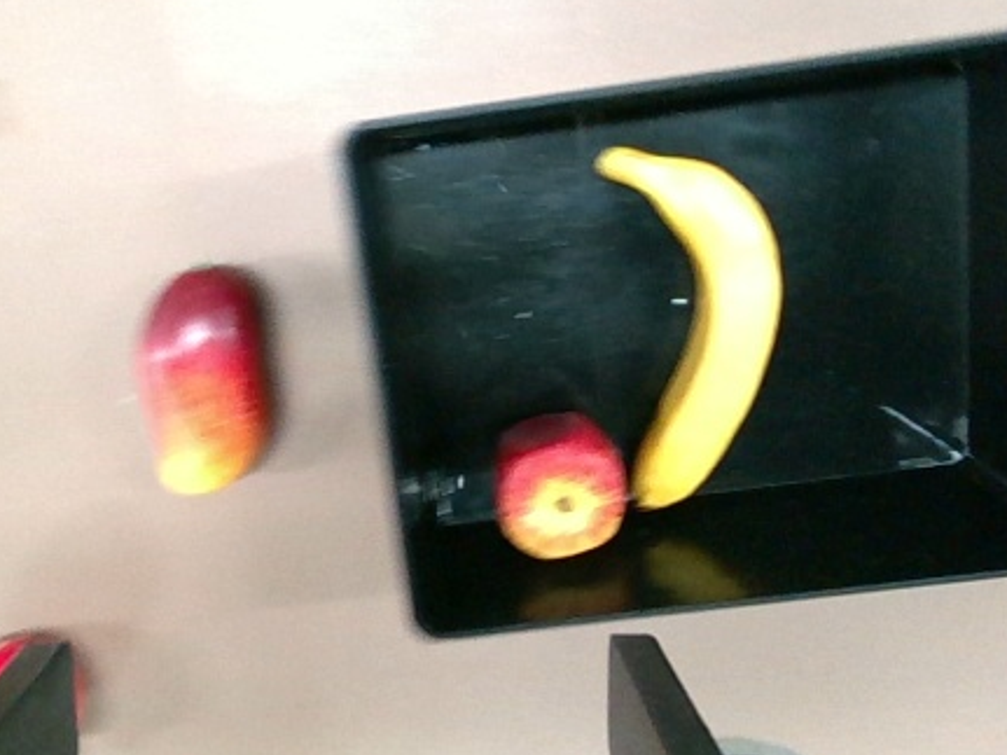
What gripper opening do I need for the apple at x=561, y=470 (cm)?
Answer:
Probably around 6.5 centimeters.
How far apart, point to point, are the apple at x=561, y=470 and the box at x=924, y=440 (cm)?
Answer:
That's roughly 21.7 centimeters.
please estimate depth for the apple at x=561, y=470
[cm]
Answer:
It's about 44.5 centimeters away.
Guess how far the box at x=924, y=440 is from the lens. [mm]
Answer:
Its depth is about 498 millimeters.
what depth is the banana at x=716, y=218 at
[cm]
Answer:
About 44.1 centimeters from the camera.
